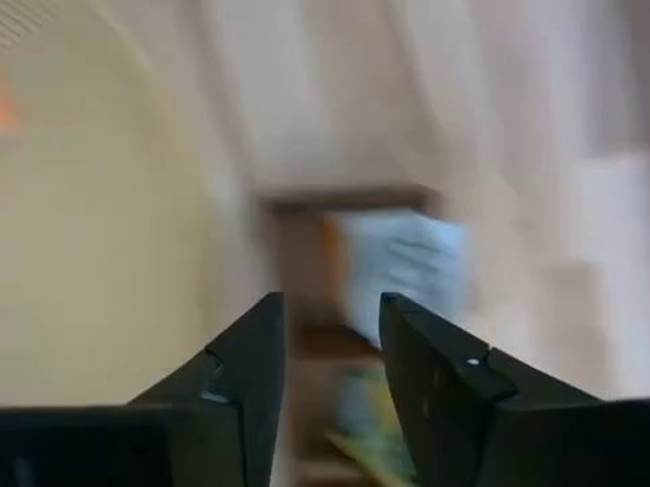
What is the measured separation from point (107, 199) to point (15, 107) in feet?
0.224

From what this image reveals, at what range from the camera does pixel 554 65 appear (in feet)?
0.788

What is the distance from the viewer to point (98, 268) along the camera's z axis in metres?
0.247

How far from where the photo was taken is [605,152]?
0.251 metres

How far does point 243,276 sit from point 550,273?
0.179m

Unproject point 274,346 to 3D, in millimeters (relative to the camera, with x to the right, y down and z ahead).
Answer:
(-9, 18, 78)

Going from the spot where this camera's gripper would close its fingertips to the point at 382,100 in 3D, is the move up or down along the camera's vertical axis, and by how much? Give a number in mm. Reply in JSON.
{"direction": "up", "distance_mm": 95}

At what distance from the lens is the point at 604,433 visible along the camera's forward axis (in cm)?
4.3

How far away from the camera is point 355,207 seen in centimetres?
25.1

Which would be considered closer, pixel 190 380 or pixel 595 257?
pixel 190 380

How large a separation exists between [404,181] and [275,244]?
8.0 cm

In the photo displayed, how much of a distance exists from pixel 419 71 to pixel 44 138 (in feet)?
0.679

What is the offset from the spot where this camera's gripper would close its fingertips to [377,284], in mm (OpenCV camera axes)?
(18, 0, 84)

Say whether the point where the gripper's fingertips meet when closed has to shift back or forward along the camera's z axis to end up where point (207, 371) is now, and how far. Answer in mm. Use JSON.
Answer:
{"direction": "back", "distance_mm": 44}

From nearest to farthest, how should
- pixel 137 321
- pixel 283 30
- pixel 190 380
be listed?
pixel 190 380 → pixel 283 30 → pixel 137 321

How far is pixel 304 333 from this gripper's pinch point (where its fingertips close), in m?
0.157

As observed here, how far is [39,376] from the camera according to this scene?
10.15 inches

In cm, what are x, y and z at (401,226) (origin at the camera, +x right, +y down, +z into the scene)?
(3.0, -0.7, 17.7)

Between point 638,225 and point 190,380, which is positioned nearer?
point 190,380

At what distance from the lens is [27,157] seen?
0.232 metres

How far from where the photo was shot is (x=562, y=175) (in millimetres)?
252

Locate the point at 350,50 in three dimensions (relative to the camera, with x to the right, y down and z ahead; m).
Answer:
(0.013, -0.102, 0.233)

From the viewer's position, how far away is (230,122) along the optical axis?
0.237 metres

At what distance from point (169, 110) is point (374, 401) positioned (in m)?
0.189

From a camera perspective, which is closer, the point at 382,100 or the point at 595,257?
the point at 382,100

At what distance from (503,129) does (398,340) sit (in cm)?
19.1

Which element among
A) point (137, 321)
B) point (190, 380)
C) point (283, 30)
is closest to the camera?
point (190, 380)
